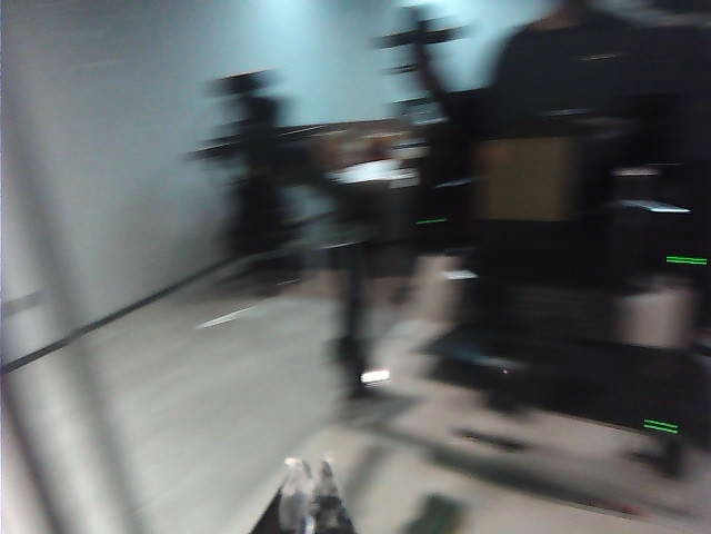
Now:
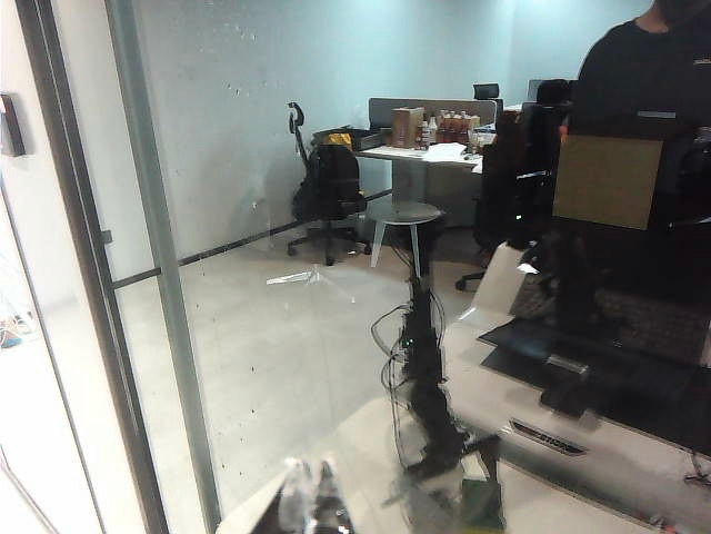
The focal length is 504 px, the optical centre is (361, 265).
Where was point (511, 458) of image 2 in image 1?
[465, 467]
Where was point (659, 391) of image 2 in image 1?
[592, 374]
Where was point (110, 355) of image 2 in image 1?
[19, 437]
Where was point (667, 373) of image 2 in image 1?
[597, 356]
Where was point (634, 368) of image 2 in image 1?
[567, 356]
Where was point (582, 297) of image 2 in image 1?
[511, 295]
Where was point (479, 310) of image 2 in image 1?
[417, 323]
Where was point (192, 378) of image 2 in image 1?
[118, 446]
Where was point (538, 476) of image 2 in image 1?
[492, 480]
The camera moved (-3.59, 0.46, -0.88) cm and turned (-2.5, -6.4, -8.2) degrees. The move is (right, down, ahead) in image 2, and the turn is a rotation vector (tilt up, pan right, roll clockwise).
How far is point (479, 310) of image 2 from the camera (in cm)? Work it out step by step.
Same point in image 1: (417, 323)
Lens distortion: small
Corrected for the turn = (417, 323) rotated by (2.5, 6.4, 8.2) degrees = (467, 313)
Shift in x = 467 - 479 = -12 px
Pixels from centre = 467 - 361 = 106 px
Depth = (focal length * move right - pixels from centre * move ahead) / shift = (504 * (-3.59) - 106 * (-0.88)) / (-12) = (-1809.36 - (-93.28)) / (-12) = -1716.08 / (-12) = 143.0 cm
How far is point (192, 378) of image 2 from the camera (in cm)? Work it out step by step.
Same point in image 1: (118, 446)
Lens distortion: small
Corrected for the turn = (118, 446) rotated by (2.5, 6.4, 8.2) degrees = (167, 383)
Shift in x = 167 - 192 = -25 px
Pixels from centre = 167 - 361 = -194 px
Depth = (focal length * move right - pixels from centre * move ahead) / shift = (504 * (-3.59) - (-194) * (-0.88)) / (-25) = (-1809.36 - 170.72) / (-25) = -1980.08 / (-25) = 79.2 cm
